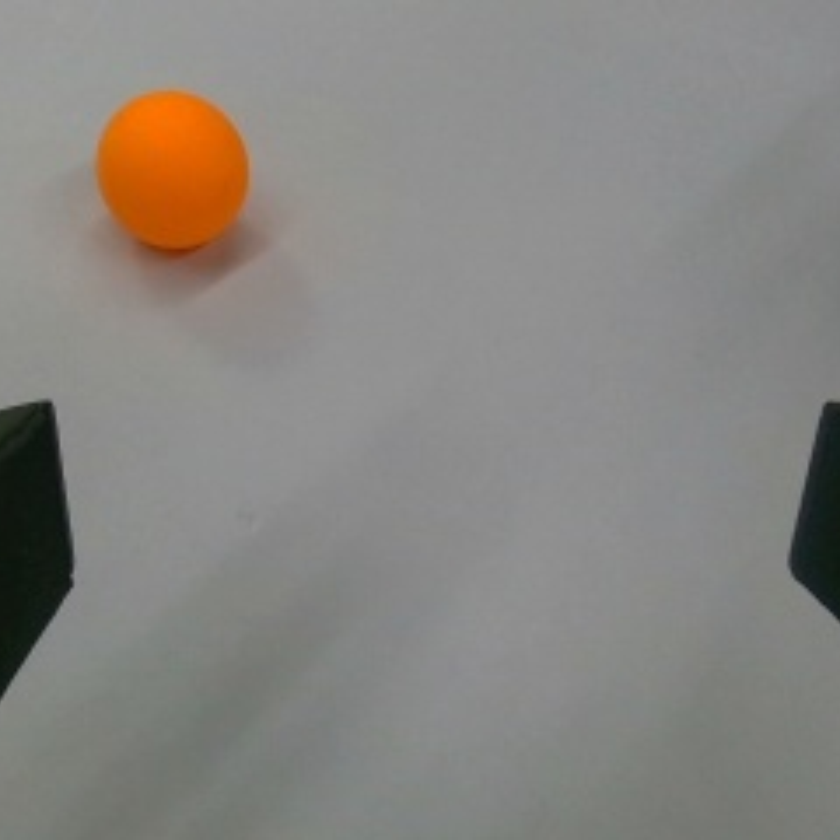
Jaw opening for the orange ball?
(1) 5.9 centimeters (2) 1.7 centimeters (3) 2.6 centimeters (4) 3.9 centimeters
4

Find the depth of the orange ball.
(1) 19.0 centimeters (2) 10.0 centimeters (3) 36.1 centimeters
1

